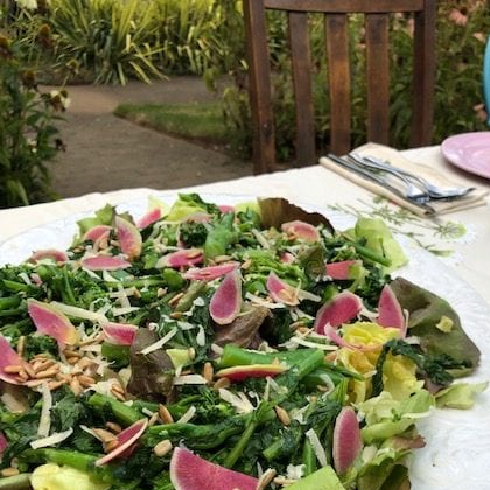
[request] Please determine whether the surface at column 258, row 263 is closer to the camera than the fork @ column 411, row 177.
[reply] yes
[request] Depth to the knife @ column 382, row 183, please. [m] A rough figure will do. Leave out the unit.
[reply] 1.30
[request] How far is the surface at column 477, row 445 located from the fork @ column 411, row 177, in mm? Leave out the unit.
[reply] 498
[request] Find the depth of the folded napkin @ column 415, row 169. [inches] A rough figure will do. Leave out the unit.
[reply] 51
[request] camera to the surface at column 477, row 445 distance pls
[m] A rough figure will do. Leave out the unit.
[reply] 0.88
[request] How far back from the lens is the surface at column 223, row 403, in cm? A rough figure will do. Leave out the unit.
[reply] 88
